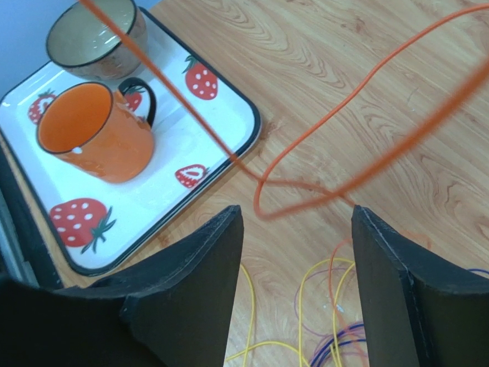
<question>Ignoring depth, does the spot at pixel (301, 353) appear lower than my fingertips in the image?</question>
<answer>yes</answer>
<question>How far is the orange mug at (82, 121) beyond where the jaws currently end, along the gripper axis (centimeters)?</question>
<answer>23.0 centimeters</answer>
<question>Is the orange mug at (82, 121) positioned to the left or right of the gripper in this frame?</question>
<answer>left</answer>
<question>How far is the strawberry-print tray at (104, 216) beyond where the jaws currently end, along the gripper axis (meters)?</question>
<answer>0.143 meters</answer>
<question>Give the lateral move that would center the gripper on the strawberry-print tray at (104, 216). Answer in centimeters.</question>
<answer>22.2 centimeters to the left</answer>
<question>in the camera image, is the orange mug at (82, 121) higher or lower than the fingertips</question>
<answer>higher</answer>
